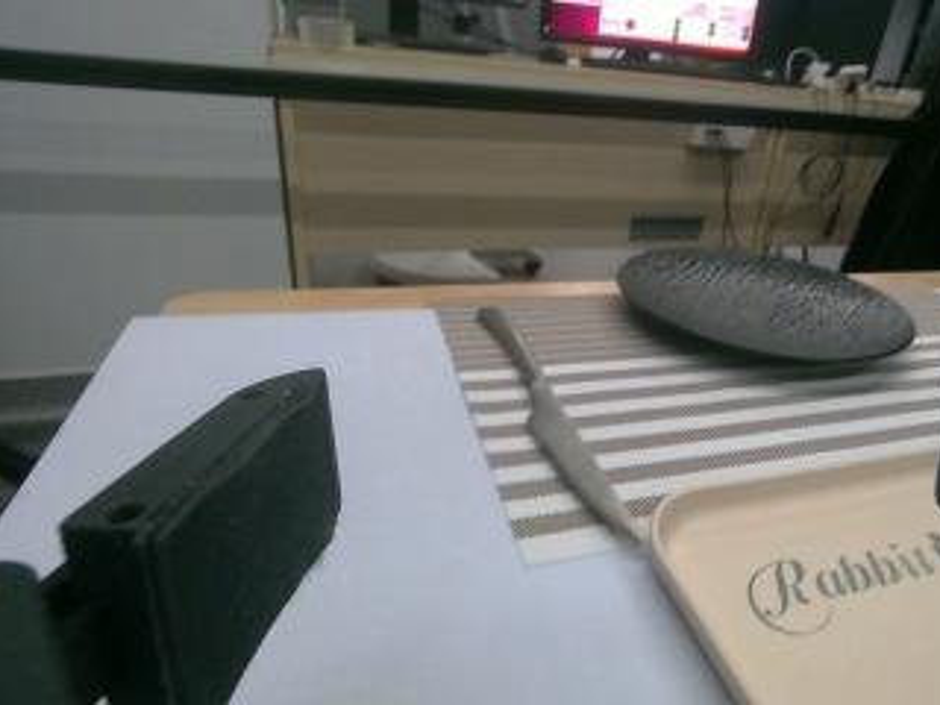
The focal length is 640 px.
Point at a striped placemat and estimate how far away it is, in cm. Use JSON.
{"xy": [691, 415], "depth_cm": 33.7}
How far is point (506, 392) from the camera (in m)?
0.342
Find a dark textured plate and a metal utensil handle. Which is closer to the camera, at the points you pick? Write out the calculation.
Dark textured plate: pixel (774, 306), depth ≈ 47.4 cm
Metal utensil handle: pixel (494, 318), depth ≈ 41.5 cm
Comparison: 41.5 < 47.4
Closer: metal utensil handle
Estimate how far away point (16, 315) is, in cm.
120.6
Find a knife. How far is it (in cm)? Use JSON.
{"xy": [553, 433], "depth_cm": 30.4}
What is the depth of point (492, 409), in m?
0.324
